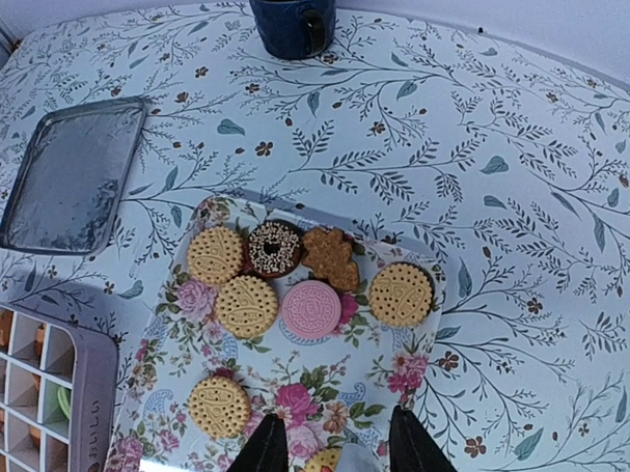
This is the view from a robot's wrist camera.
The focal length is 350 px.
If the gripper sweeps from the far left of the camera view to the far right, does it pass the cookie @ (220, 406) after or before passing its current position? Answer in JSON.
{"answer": "before"}
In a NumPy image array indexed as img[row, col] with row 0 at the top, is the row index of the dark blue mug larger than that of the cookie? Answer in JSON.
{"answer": "no"}
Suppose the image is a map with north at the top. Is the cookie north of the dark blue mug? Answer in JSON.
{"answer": "no"}
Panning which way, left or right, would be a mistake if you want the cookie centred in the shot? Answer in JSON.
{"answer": "right"}
